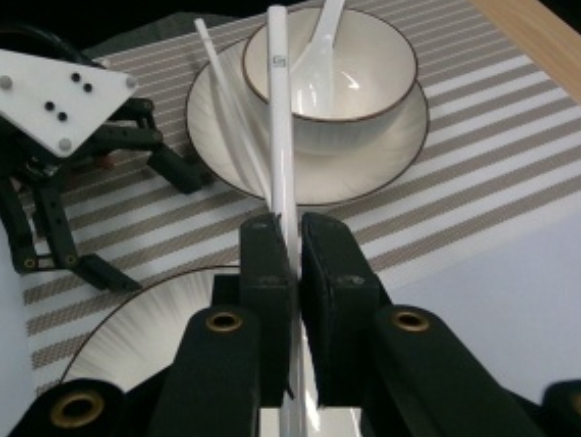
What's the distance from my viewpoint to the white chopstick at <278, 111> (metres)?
0.128 m
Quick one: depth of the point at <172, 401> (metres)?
0.054 m
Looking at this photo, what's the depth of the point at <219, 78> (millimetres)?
348 mm
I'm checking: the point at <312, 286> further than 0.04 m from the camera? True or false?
true
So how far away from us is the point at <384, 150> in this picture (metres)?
0.341 m
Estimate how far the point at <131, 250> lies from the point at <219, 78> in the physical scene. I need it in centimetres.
15.1 cm
